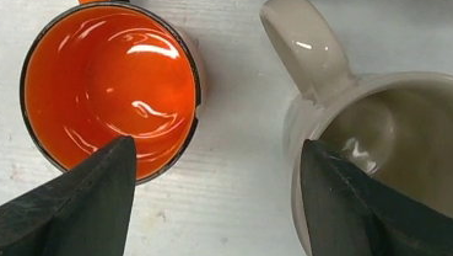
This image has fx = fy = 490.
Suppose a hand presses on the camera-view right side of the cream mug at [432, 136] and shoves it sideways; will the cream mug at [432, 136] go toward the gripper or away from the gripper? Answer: toward the gripper
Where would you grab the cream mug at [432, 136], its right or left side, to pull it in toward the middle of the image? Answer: left
